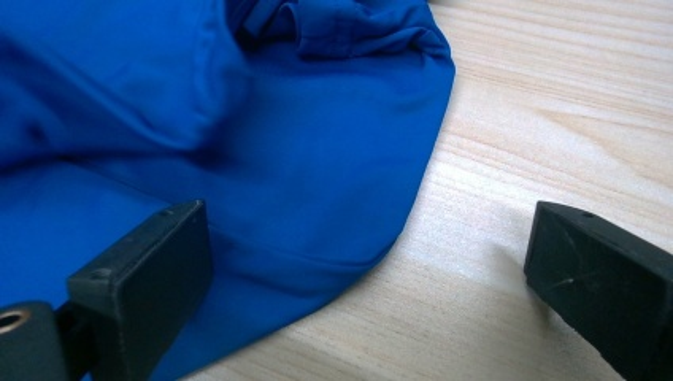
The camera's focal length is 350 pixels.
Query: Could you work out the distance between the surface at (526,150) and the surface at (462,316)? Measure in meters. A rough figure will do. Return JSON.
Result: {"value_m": 0.07}
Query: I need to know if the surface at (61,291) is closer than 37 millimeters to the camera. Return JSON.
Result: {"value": false}
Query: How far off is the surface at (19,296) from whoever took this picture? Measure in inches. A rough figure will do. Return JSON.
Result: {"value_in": 3}
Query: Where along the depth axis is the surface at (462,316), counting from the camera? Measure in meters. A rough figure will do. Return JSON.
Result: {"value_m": 0.10}
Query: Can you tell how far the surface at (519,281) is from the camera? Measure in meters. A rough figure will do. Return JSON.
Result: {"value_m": 0.10}
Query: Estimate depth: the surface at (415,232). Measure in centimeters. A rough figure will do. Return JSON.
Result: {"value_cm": 11}
